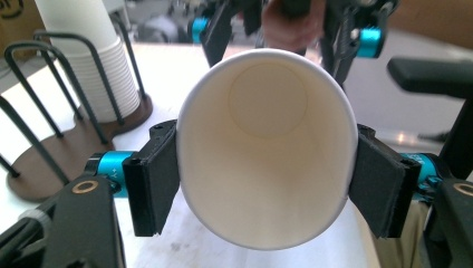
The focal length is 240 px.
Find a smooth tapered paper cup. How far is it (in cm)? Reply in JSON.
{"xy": [268, 133], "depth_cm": 15.0}
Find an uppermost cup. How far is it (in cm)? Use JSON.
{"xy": [76, 17], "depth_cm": 25.3}
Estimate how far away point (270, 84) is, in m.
0.13
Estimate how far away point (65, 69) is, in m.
0.23
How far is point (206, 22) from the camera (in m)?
0.16
